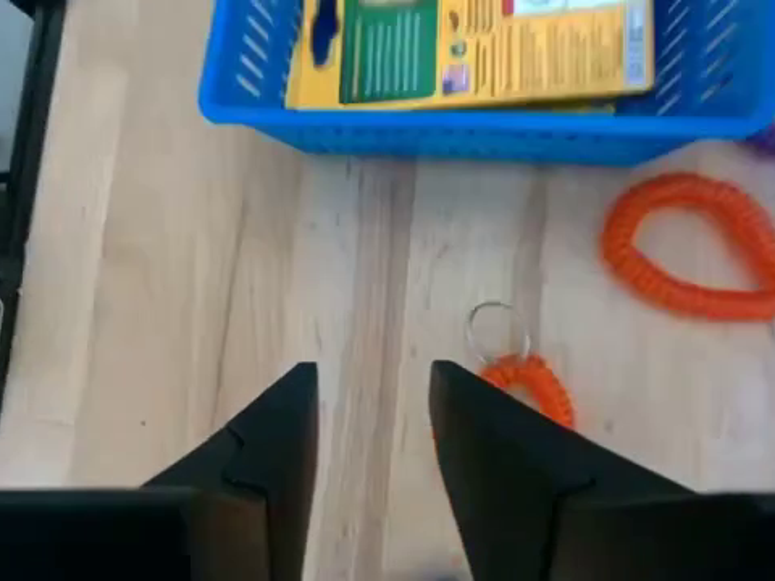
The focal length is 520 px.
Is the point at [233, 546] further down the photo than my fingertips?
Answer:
Yes.
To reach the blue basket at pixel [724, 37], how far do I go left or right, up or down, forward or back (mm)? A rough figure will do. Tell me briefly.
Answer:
Head 94 mm right, 71 mm up and 54 mm forward.
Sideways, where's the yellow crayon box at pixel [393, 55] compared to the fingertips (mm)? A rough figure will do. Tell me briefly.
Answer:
About 14 mm right, I think.
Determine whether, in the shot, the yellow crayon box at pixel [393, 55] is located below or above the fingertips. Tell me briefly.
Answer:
In the shot, the yellow crayon box at pixel [393, 55] is above the fingertips.
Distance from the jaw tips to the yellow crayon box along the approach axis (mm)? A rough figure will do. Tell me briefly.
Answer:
Something like 101 mm.
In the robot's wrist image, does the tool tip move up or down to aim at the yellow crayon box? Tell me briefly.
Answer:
Up, as the camera sees it.
